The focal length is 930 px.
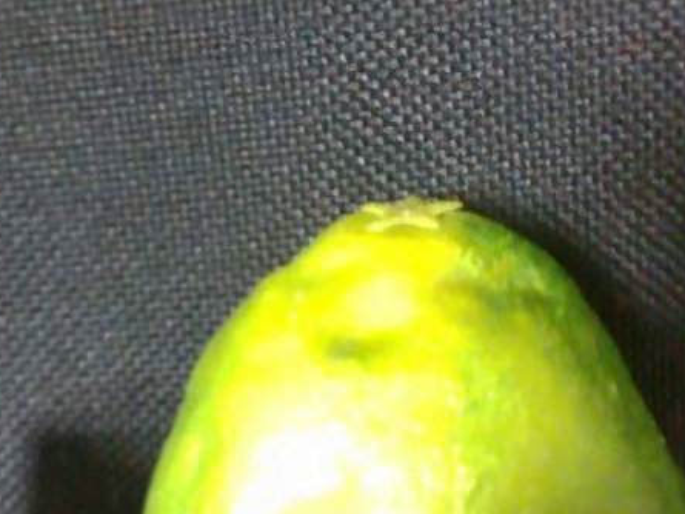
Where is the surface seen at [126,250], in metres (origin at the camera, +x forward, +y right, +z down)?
(0.137, -0.032, -0.001)

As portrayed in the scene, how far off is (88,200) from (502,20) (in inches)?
2.52

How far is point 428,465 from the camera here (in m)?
0.09

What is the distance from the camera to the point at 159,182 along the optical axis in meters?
0.14

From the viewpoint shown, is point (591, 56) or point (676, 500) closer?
point (676, 500)

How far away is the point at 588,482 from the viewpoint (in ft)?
0.29

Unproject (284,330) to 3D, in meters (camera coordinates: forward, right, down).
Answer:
(0.095, -0.006, 0.007)

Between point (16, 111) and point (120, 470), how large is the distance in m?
0.06

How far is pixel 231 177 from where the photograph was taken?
0.444 ft

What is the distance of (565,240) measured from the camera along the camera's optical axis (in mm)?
136

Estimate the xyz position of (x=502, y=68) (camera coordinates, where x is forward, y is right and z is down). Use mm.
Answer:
(133, 22, -26)

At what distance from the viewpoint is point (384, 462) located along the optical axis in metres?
0.09

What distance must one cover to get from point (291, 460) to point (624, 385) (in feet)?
0.12

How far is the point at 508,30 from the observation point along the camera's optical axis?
5.22 inches

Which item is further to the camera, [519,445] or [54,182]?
[54,182]

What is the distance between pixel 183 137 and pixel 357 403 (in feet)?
0.20

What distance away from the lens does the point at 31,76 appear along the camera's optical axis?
0.13 metres

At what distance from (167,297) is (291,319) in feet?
0.15

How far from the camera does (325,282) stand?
98mm

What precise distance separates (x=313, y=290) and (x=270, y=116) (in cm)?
4.4

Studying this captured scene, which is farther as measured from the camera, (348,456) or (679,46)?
(679,46)
